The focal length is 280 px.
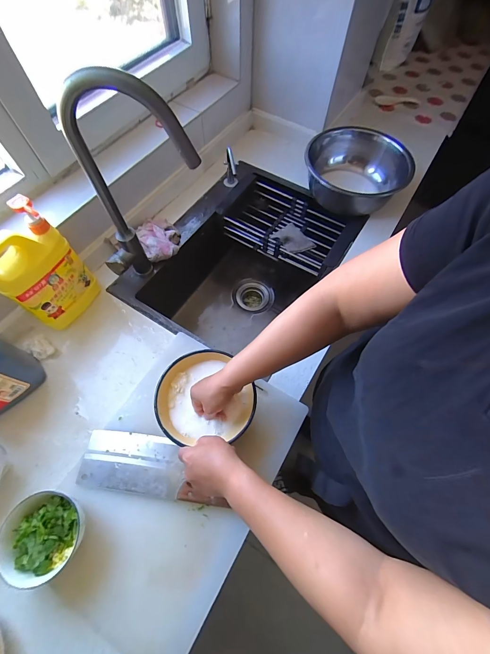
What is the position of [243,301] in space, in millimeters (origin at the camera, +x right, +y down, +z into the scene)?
(-6, -88, 962)

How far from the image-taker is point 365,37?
817 millimetres

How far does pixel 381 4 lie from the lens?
76.8 cm

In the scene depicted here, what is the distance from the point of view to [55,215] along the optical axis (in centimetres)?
67.4

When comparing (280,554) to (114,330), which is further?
(114,330)

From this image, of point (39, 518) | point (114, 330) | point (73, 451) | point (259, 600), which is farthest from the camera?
point (259, 600)

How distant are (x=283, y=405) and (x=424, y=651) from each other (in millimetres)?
372

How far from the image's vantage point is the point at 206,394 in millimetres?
460

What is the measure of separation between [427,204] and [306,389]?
50.19 inches

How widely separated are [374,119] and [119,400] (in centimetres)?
114.6

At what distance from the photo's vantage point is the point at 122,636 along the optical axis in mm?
416

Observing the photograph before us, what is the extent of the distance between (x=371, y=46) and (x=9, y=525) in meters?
1.46

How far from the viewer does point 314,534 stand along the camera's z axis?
0.30 meters

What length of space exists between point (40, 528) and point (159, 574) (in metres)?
0.19

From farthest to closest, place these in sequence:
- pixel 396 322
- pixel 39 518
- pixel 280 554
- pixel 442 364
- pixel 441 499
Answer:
pixel 39 518
pixel 280 554
pixel 396 322
pixel 442 364
pixel 441 499

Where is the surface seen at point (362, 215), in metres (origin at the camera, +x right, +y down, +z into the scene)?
(0.322, -0.305, 0.773)

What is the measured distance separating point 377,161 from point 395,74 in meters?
0.51

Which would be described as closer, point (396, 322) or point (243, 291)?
point (396, 322)

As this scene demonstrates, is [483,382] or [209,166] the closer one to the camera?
[483,382]

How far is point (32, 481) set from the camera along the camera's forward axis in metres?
0.51

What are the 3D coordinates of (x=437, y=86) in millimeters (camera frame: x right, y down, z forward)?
(695, -867, 1019)

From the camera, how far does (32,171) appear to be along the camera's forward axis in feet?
1.99

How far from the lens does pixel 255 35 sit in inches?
27.21
